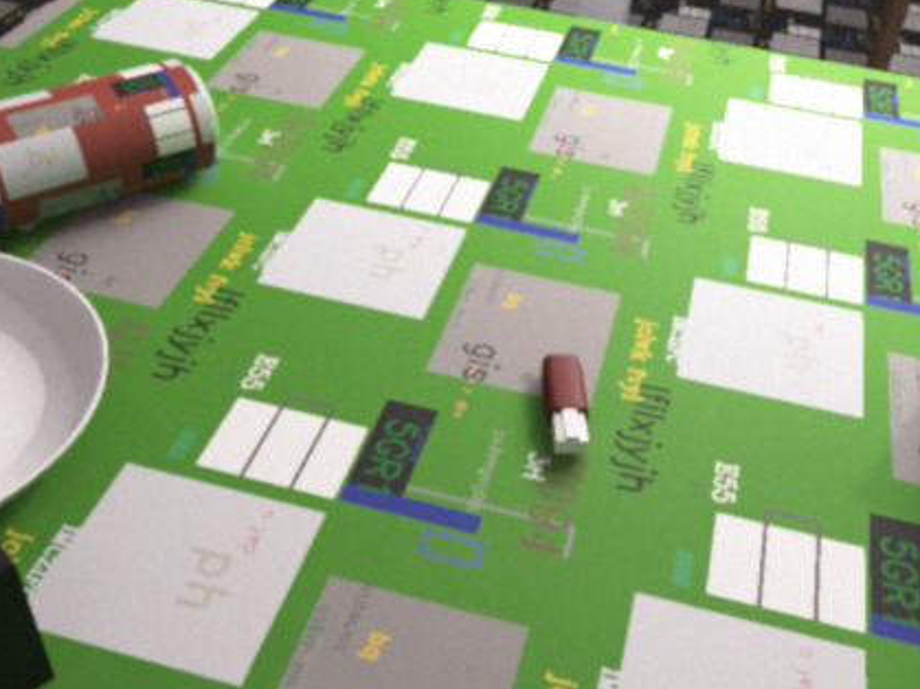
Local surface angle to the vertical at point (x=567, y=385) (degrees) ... 89 deg
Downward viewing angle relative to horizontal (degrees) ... 40 deg
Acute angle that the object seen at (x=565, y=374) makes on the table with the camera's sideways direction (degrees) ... 89 deg
